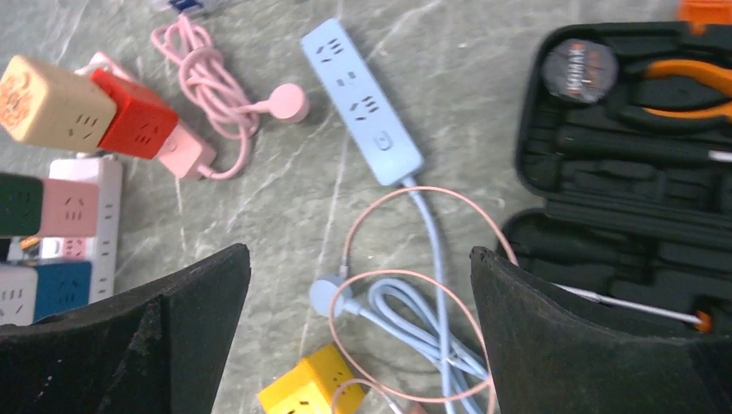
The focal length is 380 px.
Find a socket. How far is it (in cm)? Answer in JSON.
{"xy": [385, 142], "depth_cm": 33.5}
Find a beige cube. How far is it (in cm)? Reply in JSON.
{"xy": [57, 109], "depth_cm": 29.8}
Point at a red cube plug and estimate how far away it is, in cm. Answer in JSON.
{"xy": [143, 124], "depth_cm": 36.6}
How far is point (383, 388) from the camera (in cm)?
33.9
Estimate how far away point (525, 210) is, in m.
0.293
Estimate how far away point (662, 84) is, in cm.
28.8
